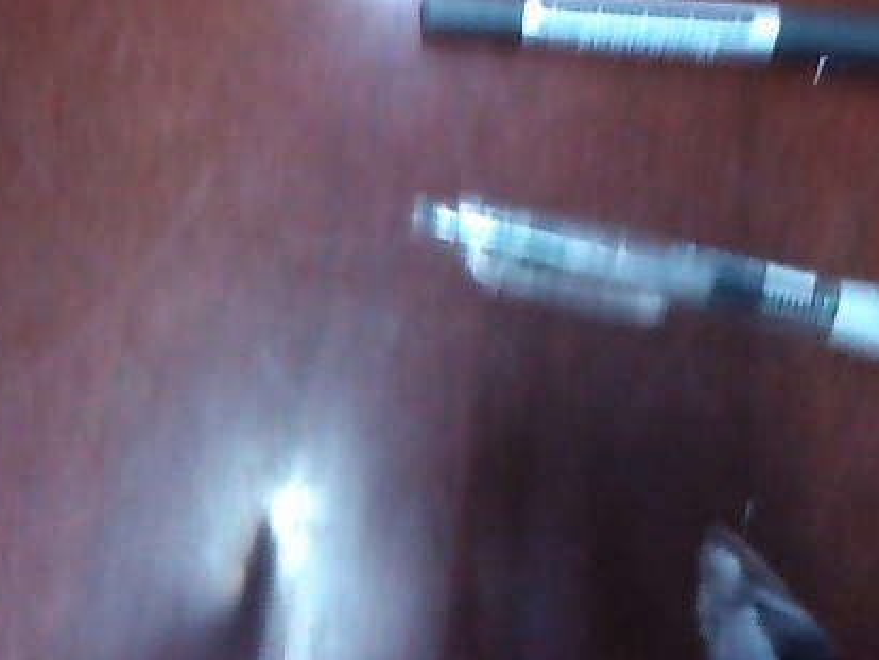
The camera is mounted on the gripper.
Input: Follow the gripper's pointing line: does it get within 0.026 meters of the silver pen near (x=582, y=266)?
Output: Nope
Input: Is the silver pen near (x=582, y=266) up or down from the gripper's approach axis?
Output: Down
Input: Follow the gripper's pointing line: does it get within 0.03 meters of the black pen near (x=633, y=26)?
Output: Nope
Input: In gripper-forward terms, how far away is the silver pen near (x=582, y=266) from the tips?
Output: Roughly 0.104 meters
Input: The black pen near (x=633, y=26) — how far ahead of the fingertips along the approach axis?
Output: Roughly 0.143 meters
